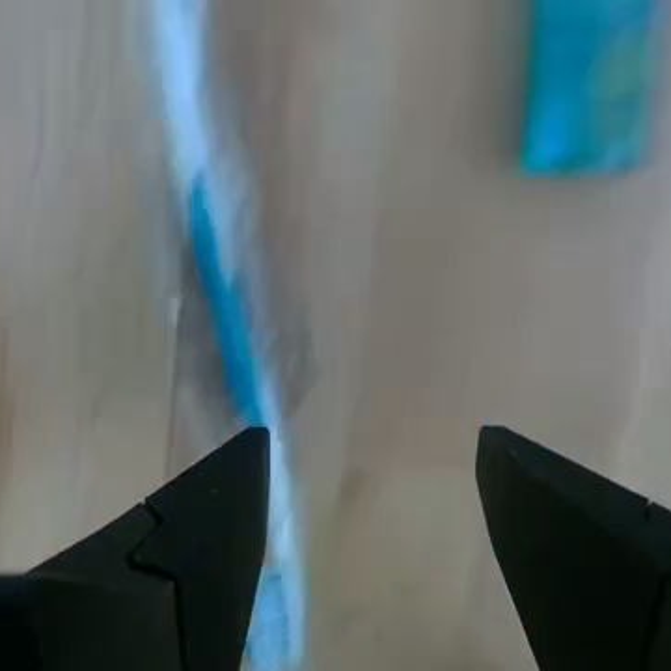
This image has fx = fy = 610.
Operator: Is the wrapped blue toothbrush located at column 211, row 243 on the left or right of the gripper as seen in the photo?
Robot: Left
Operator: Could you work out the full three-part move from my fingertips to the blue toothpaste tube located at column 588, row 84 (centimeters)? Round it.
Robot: Right by 5 cm, up by 6 cm, forward by 6 cm
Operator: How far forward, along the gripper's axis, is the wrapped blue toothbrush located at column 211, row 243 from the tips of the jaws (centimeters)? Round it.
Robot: 4 cm
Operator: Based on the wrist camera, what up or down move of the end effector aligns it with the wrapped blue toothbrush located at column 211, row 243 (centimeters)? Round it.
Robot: Up by 3 cm
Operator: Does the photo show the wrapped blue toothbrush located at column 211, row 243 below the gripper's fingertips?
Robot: No
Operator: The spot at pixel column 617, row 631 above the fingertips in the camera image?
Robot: No
